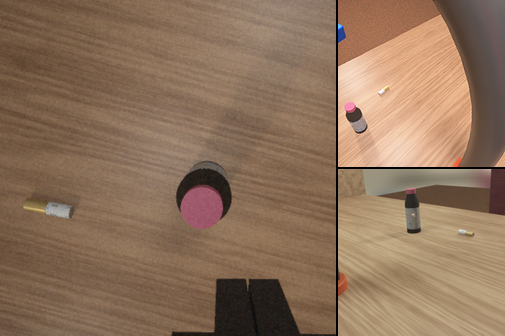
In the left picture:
my fingertips and the bottle seen at (203, 198), less than 200 mm apart?
A: Yes B: No
A: Yes
Do you know how far the fingertips are from the battery seen at (48, 207)?
A: 306 mm B: 205 mm
A: 306 mm
